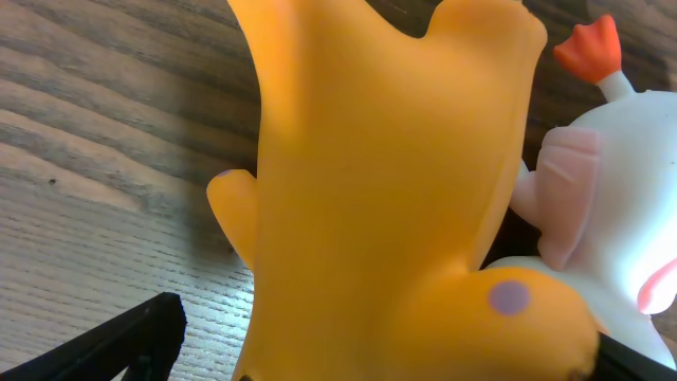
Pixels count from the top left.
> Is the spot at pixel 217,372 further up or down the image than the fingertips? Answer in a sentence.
The spot at pixel 217,372 is further down in the image.
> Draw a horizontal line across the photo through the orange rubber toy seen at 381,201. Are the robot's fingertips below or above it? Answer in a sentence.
The robot's fingertips appear below the orange rubber toy seen at 381,201 in the photo.
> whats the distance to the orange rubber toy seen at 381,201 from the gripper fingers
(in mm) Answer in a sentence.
The distance from the fingertips to the orange rubber toy seen at 381,201 is 39 millimeters.
